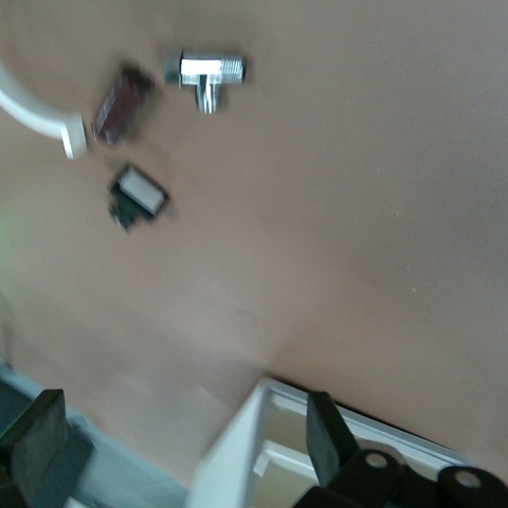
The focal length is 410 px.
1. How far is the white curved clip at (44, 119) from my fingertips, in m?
0.297 m
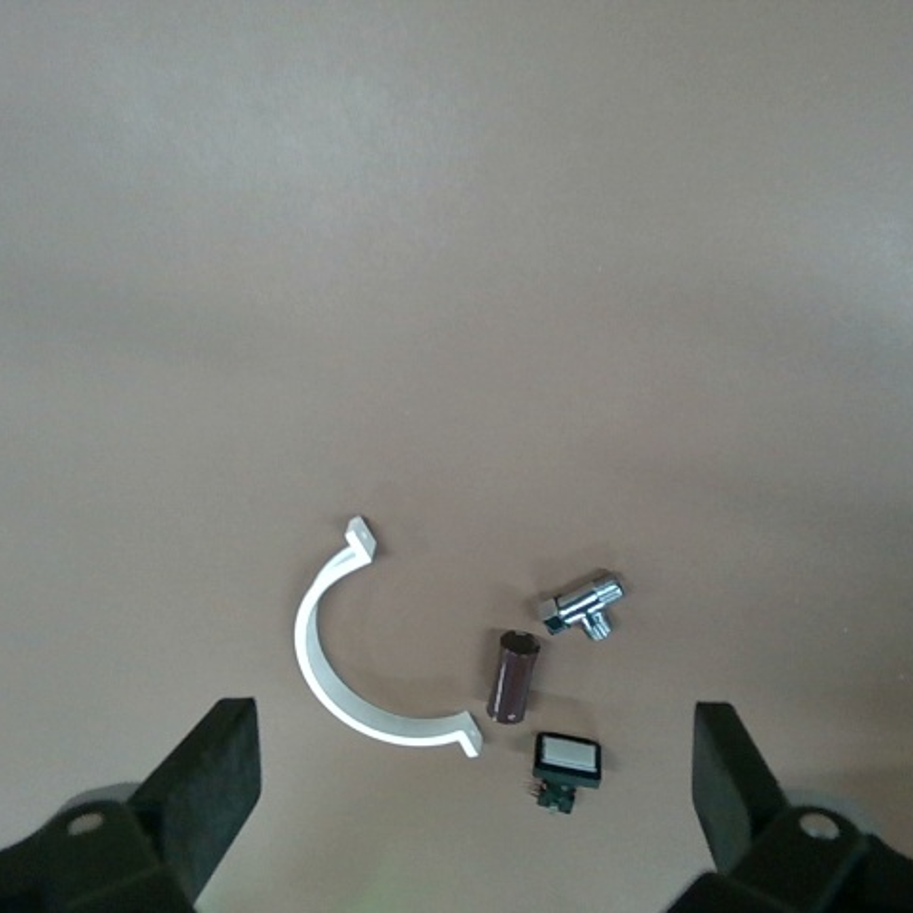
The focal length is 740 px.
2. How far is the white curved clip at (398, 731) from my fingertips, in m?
0.422 m
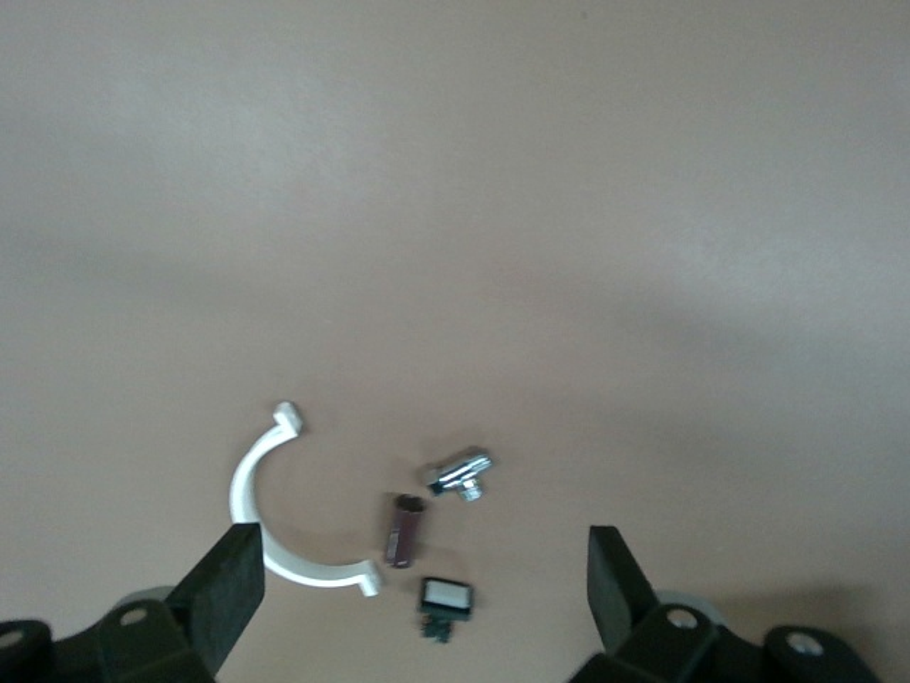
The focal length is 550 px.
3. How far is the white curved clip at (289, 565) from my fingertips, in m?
0.414 m
